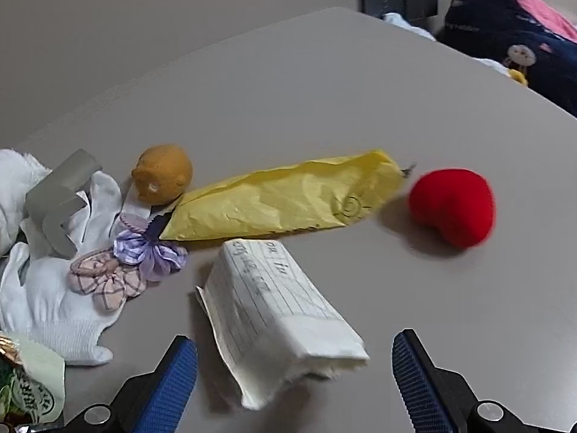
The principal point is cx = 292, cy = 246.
camera frame is x right, y down, z forward. where is the white glove, in millimetres?
(-129, 29, 168)
Locate the red plush in 3D relative to the camera. Output x, y, z in millimetres, where the axes are x right, y down, z forward.
(80, -20, 172)
Assuming the axes x right, y down, z forward, what is the location of the brown ball in millimetres relative to the camera?
(-77, -43, 204)
